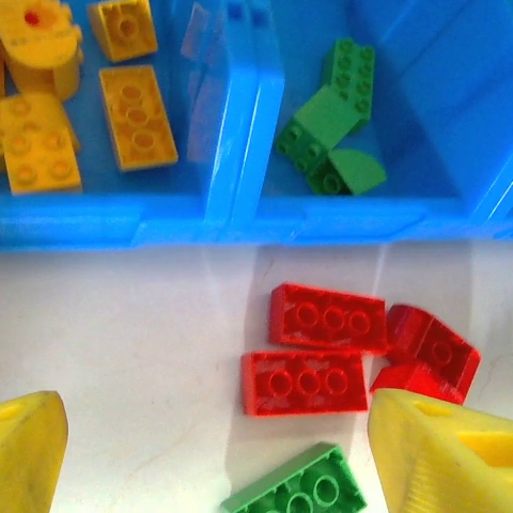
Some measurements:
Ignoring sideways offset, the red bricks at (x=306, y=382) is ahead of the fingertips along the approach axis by 10 cm.
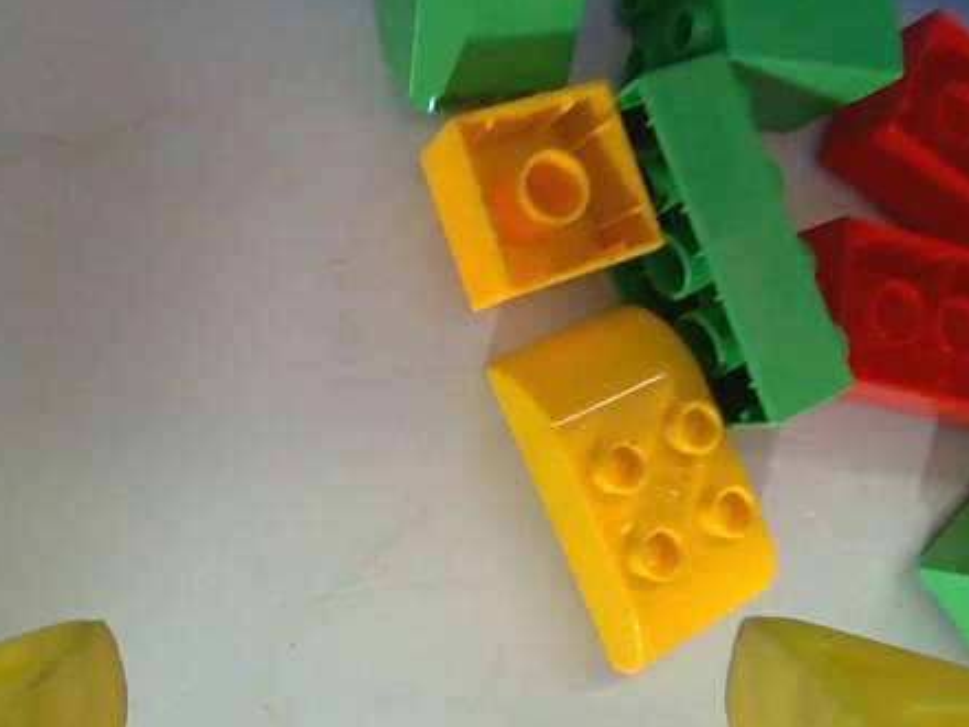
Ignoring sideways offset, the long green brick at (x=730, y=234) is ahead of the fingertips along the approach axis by 7 cm.
